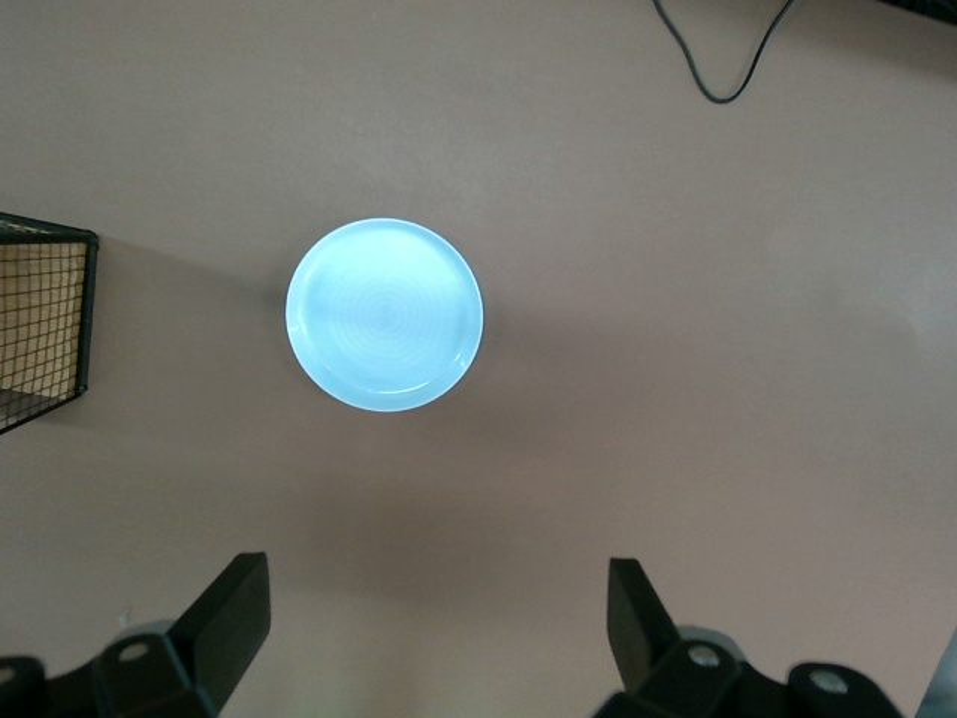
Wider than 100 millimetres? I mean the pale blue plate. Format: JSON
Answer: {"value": true}
